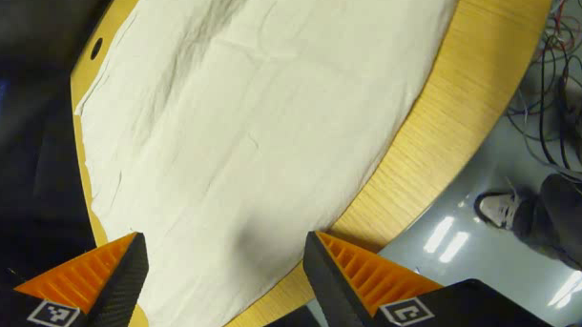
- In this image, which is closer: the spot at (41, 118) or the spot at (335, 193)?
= spot at (335, 193)
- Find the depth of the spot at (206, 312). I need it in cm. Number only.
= 19.4
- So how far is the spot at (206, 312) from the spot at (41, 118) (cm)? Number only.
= 65.6
